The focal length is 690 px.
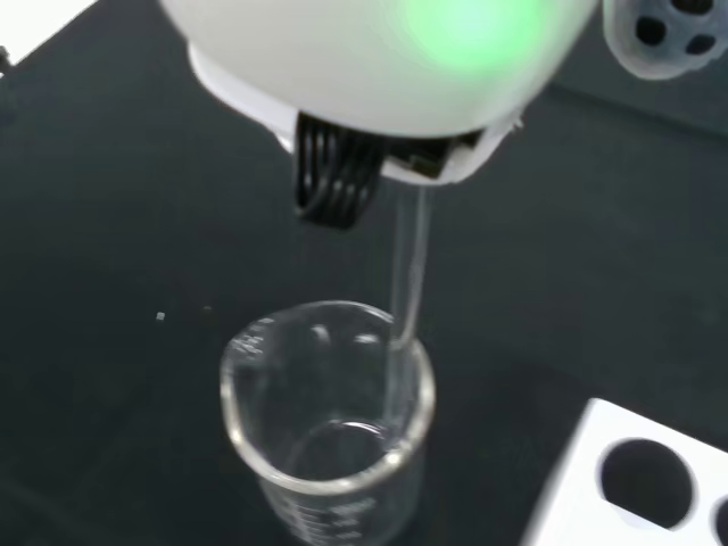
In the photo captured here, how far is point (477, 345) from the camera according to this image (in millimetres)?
343

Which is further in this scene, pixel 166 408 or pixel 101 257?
pixel 101 257

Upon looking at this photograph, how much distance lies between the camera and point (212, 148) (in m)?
0.430

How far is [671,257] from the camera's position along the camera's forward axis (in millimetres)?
368

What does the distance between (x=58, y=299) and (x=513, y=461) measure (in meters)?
0.246

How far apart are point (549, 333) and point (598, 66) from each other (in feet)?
0.682

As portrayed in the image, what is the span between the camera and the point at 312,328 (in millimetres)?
252

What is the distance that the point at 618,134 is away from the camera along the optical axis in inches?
16.53

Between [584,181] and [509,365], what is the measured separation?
13.0cm

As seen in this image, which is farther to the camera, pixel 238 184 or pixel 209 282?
pixel 238 184

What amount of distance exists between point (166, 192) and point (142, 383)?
0.407 ft

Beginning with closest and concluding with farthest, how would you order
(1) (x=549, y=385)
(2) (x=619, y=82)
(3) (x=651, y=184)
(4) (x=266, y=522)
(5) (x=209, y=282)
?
(4) (x=266, y=522), (1) (x=549, y=385), (5) (x=209, y=282), (3) (x=651, y=184), (2) (x=619, y=82)

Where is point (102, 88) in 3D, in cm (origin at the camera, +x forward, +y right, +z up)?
(46.6, -17.6, 12.4)

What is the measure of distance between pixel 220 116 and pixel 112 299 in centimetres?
14.4

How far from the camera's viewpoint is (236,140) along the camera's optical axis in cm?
43.3

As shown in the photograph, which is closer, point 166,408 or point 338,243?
point 166,408

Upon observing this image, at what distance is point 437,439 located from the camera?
0.316 meters

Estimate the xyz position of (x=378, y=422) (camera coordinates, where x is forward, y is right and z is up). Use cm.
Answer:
(30.7, 0.5, -6.6)

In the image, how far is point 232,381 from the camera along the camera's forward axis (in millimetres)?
231

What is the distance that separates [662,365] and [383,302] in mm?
138

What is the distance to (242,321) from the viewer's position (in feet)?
1.173

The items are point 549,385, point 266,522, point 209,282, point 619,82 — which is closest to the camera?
point 266,522

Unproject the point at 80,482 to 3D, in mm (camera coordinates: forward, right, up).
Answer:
(313, -128, -93)
